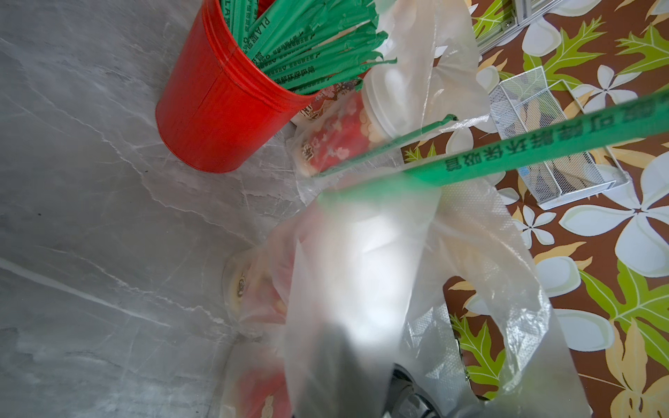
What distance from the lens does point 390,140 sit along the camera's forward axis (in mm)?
294

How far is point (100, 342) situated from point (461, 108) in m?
0.410

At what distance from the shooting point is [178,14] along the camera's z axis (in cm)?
30.7

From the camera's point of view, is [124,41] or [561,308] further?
[561,308]

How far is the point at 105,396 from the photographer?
0.173 meters

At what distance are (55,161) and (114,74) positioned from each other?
3.98 inches

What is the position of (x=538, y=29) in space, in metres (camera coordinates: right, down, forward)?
(0.530, -0.428, 0.602)

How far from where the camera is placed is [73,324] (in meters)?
0.171

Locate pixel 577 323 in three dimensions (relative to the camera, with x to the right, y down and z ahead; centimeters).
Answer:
(53.5, 24.0, 51.2)

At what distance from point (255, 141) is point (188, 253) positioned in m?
0.126

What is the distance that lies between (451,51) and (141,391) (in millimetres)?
448

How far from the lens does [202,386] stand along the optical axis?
21.6cm

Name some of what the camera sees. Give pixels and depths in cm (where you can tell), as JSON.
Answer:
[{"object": "red cup", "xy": [337, 141], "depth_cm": 32.5}, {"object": "green straw", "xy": [542, 145]}]

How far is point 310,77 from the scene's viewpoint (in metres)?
0.215

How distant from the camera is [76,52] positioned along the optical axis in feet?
0.710

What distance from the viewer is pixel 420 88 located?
9.86 inches

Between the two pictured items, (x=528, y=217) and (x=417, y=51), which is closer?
(x=417, y=51)

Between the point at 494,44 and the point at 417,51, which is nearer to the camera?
the point at 417,51
